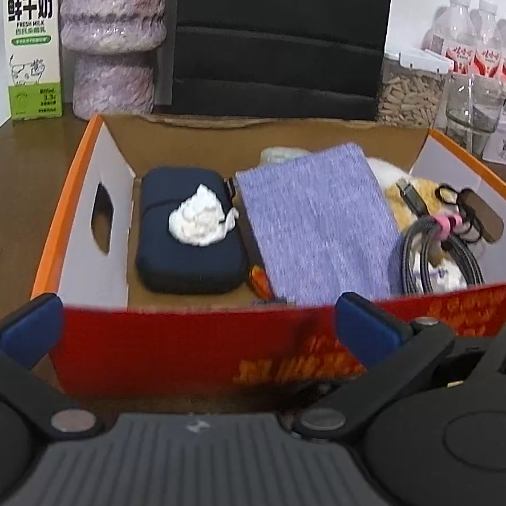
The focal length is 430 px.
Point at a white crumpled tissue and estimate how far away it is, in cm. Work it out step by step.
Pixel: (199, 216)
Edge pixels: (181, 242), (219, 201)
Span in pixels = sqrt((219 - 181)^2 + (242 - 201)^2) = 56 px
True span ≈ 3.6 cm
Distance from the camera = focal length * true span / span in pixels = 430 * 3.6 / 56 = 27.6 cm
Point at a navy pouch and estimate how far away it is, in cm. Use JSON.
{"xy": [189, 259], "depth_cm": 26.5}
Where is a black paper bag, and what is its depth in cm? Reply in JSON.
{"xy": [283, 3], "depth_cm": 45.6}
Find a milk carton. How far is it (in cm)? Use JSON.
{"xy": [31, 37], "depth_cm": 48.9}
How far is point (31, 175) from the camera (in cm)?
40.8
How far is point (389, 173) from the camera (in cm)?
33.0
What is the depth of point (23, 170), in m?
0.417
